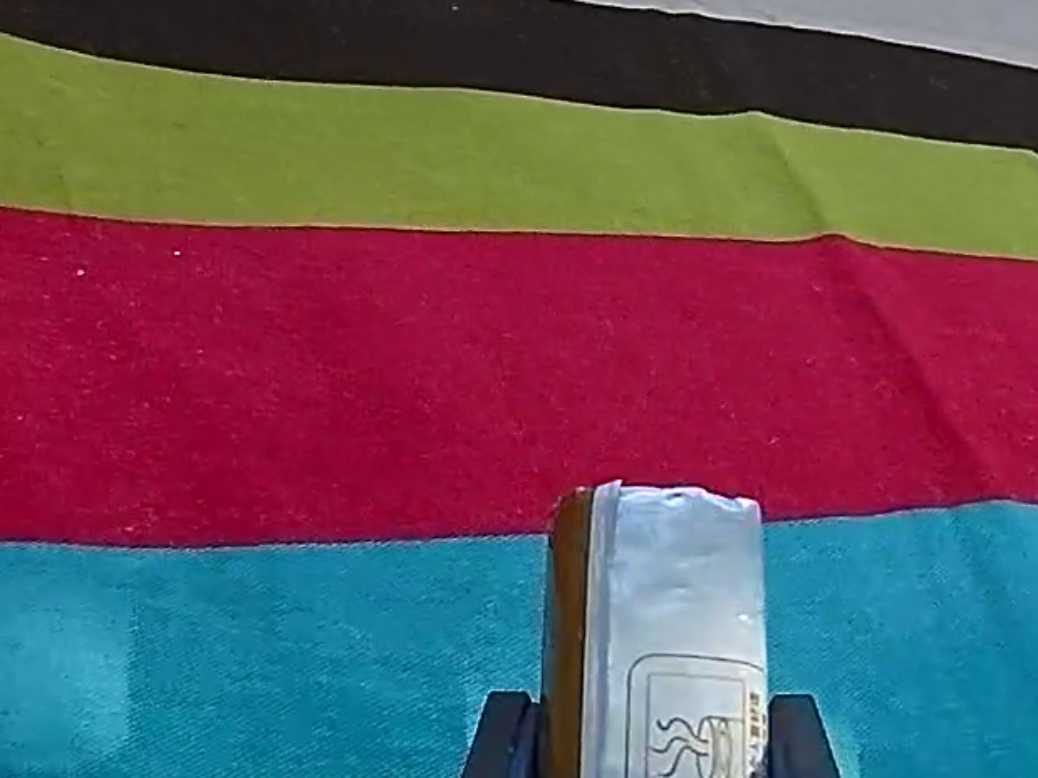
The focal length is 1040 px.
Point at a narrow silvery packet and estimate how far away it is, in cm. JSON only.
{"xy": [656, 575], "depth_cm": 11.2}
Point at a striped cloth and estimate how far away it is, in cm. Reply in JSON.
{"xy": [69, 52], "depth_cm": 18.1}
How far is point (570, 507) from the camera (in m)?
0.116
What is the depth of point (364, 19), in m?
0.218
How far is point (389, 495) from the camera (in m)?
0.160
